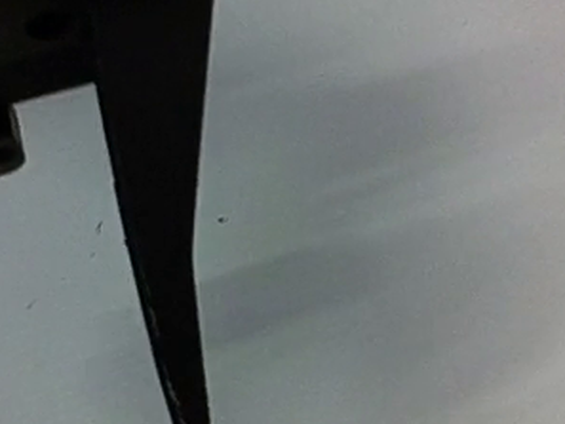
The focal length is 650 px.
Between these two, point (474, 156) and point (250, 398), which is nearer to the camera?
point (250, 398)

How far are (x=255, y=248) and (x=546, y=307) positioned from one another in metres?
0.13

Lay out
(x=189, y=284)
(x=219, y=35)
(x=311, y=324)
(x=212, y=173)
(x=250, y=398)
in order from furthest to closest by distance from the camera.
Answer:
(x=219, y=35) → (x=212, y=173) → (x=311, y=324) → (x=250, y=398) → (x=189, y=284)

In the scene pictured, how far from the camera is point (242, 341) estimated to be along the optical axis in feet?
0.87

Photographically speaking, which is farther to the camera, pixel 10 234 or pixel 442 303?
pixel 10 234

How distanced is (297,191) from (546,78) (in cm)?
17.3

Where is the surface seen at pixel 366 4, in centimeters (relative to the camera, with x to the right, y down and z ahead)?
(5.9, -14.4, 43.9)

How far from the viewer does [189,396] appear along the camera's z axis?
0.337 ft

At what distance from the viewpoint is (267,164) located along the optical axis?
337 millimetres

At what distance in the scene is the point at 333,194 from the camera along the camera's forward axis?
0.32 m

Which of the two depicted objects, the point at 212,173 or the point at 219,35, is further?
the point at 219,35

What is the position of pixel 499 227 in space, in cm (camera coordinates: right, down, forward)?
(10.1, 0.7, 29.5)

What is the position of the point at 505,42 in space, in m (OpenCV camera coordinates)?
(0.144, -0.109, 0.396)

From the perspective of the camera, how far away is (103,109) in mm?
95

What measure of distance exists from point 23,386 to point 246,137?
0.17 metres

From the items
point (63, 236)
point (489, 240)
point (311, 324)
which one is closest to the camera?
point (311, 324)

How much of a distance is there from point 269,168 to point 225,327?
97mm

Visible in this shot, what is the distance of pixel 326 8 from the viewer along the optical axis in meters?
0.44

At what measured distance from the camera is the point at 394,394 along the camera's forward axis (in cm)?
24.3

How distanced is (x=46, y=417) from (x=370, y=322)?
0.457 ft

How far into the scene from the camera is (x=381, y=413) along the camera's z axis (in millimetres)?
239

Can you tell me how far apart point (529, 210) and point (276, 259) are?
12.4 centimetres

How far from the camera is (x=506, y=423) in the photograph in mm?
230
